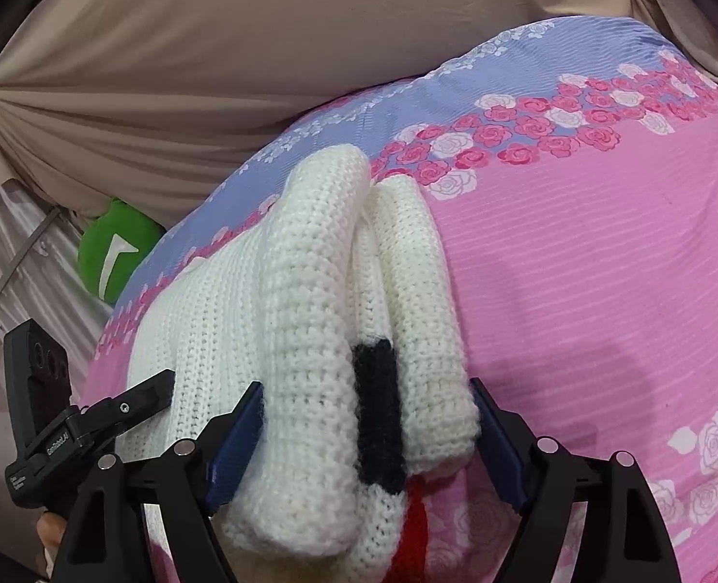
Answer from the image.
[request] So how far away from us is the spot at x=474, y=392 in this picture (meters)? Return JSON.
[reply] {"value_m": 0.095}
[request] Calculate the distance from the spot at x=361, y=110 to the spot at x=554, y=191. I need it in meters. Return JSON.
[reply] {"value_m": 0.277}
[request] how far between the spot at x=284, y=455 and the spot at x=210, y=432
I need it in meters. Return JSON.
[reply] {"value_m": 0.024}
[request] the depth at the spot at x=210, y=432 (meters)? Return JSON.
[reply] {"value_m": 0.074}
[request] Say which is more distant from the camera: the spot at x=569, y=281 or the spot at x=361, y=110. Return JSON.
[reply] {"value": "spot at x=361, y=110"}
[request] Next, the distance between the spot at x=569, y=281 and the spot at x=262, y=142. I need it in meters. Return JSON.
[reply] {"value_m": 0.579}
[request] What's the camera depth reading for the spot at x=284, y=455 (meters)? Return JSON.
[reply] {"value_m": 0.079}
